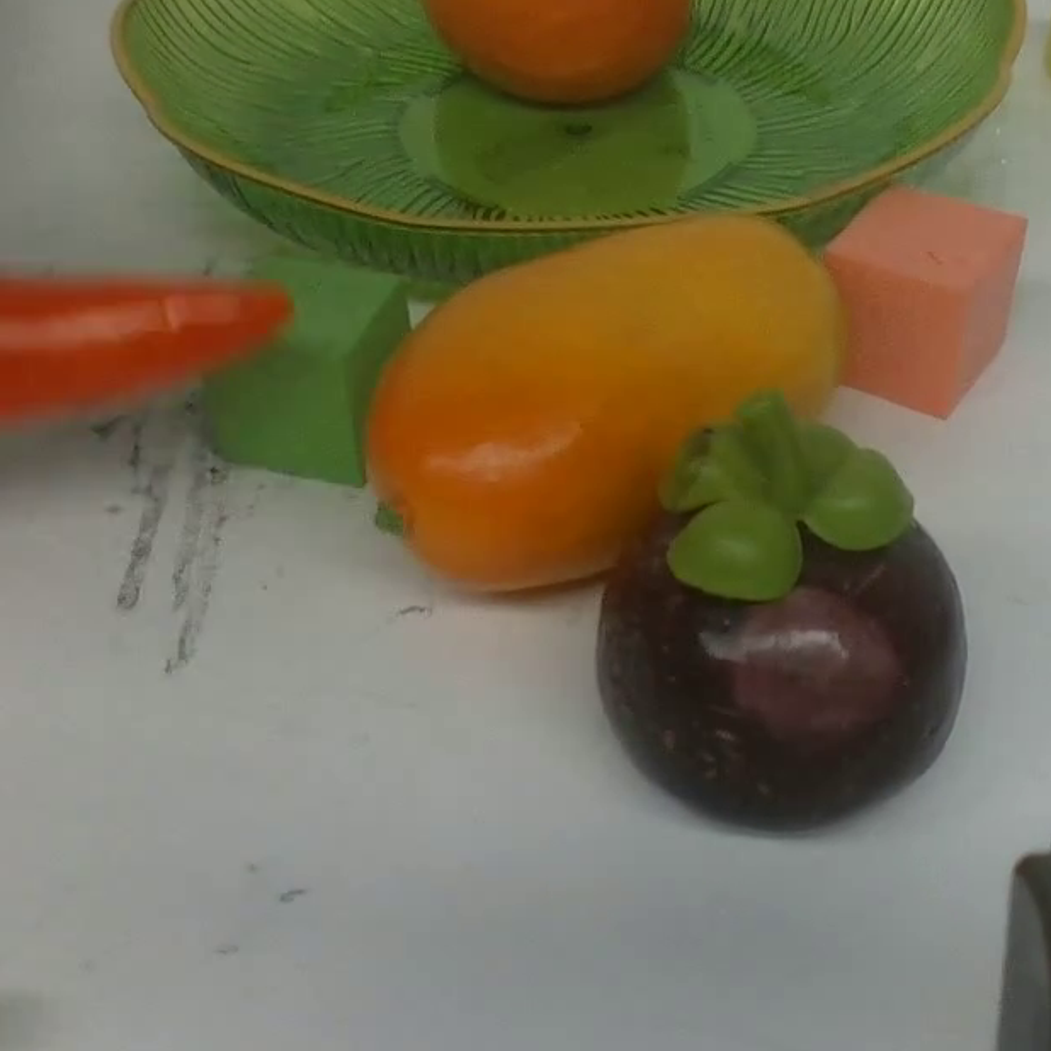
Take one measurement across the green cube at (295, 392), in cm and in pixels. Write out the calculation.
Actual size ~ 4.8 cm
Edge pixels: (272, 470), (334, 262)
Apparent size = sqrt((334 - 272)**2 + (470 - 262)**2) = 217 px
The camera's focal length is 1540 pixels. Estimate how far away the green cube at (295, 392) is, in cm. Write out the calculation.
Distance = focal length * actual size / apparent size = 1540 * 4.8 / 217 = 34.1 cm
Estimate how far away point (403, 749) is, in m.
0.287
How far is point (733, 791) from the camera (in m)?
0.250
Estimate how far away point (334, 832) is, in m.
0.273
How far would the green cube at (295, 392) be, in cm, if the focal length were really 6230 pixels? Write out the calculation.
Distance = focal length * actual size / apparent size = 6230 * 4.8 / 217 = 137.8 cm
